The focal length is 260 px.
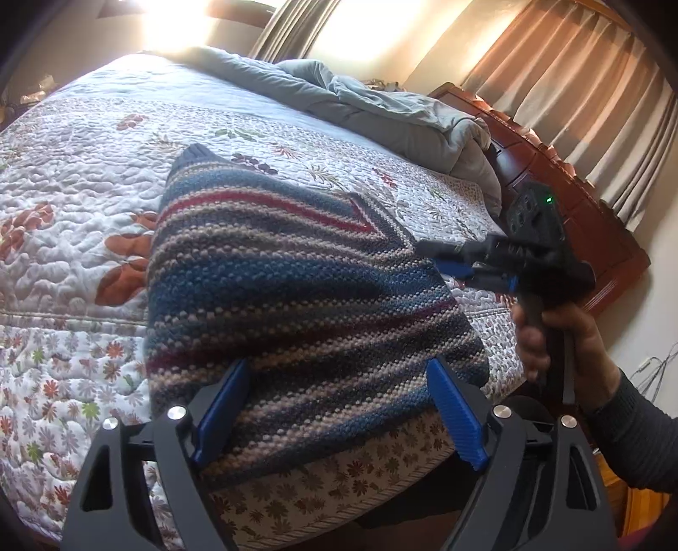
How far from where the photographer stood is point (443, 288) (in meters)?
0.236

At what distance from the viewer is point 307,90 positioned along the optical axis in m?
0.792

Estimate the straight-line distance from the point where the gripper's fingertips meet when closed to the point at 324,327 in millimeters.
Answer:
17

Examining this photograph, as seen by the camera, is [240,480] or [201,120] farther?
[201,120]

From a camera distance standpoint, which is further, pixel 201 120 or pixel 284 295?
pixel 201 120

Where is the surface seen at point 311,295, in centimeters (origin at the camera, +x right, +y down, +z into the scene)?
(-1.5, 0.4, 13.8)

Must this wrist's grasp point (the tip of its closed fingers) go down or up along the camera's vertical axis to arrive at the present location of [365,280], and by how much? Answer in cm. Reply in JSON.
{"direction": "up", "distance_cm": 4.0}

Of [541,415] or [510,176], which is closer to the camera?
[541,415]

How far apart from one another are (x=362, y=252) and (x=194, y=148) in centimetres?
19.4

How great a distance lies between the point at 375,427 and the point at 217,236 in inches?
5.37

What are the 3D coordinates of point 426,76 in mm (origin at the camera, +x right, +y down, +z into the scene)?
(742, -1788, 1565)

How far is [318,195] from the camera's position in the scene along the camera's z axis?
0.734 ft

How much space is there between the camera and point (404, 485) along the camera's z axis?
0.166m

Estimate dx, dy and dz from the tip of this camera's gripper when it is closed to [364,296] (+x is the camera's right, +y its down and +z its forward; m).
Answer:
(0.017, -0.029, 0.041)

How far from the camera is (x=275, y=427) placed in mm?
100

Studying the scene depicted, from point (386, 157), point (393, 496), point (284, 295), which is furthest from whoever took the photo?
point (386, 157)

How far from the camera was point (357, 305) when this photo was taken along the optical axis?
0.533 feet

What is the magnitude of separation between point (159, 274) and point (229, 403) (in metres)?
0.075

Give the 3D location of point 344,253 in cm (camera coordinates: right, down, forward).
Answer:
(0.4, -2.4, 18.1)

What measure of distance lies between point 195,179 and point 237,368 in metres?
0.137

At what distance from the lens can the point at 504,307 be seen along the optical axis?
0.478 m

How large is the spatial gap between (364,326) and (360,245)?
3.00 inches

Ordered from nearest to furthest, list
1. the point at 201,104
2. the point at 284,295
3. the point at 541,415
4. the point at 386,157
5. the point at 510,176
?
1. the point at 284,295
2. the point at 541,415
3. the point at 201,104
4. the point at 386,157
5. the point at 510,176

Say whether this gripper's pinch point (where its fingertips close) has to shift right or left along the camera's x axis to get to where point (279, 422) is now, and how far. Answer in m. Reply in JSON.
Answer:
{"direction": "left", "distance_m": 0.026}

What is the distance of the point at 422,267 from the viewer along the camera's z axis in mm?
241

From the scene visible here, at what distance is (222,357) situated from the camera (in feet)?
0.328

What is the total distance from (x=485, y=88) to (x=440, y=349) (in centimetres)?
179.5
